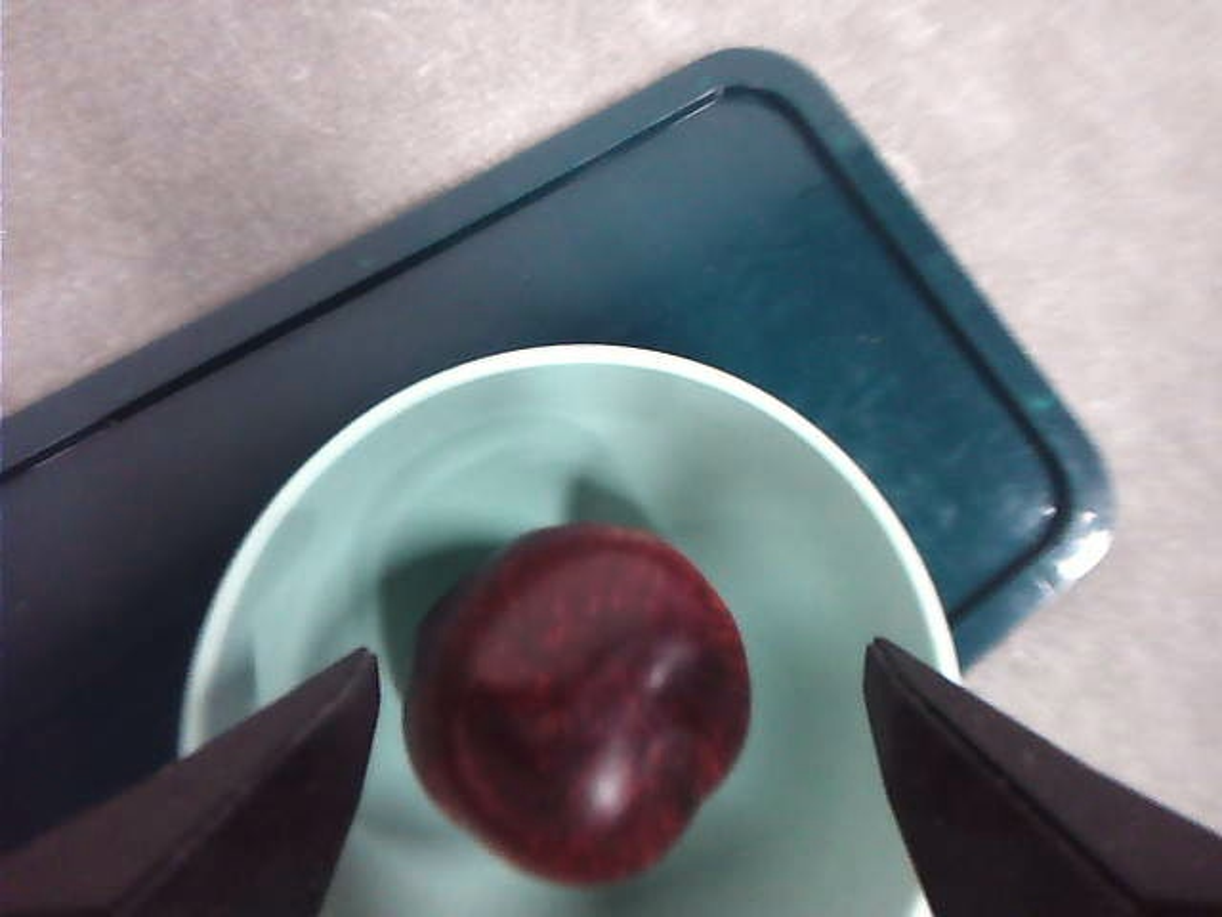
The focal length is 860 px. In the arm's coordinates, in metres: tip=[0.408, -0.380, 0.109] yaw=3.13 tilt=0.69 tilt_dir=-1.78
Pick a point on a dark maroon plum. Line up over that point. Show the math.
Dark maroon plum: pixel (575, 700)
Spot straight below the gripper: (617, 676)
Error right in the image ≈ -0.007 m
Error up in the image ≈ -0.003 m
Image right, in the arm's axes = (cos(yaw), sin(yaw)) = (cos(3.13), sin(3.13)) = (-1.000, 0.012)
Image up, in the arm's axes = (-sin(yaw), cos(yaw)) = (-0.012, -1.000)
Move = error right * image right + error up * image up = -0.007 * (-1.000, 0.012) + (-0.003) * (-0.012, -1.000) = (0.007, 0.003) m
Target = tip + move = (0.408, -0.380) + (0.007, 0.003) = (0.415, -0.377) m
Distance to move = sqrt(0.007^2 + 0.003^2) = 0.008 m
Lined up to begin with (within 0.02 m)? 0.008 < 0.02, so yes
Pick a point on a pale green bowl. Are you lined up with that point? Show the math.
Pale green bowl: pixel (802, 518)
Spot straight below the gripper: (617, 676)
Error right in the image ≈ 0.038 m
Error up in the image ≈ 0.030 m
Image right, in the arm's axes = (cos(yaw), sin(yaw)) = (cos(3.13), sin(3.13)) = (-1.000, 0.012)
Image up, in the arm's axes = (-sin(yaw), cos(yaw)) = (-0.012, -1.000)
Move = error right * image right + error up * image up = 0.038 * (-1.000, 0.012) + 0.030 * (-0.012, -1.000) = (-0.038, -0.030) m
Target = tip + move = (0.408, -0.380) + (-0.038, -0.030) = (0.370, -0.410) m
Distance to move = sqrt((-0.038)^2 + (-0.030)^2) = 0.048 m
Lined up (within 0.02 m)? 0.048 >= 0.02, so no
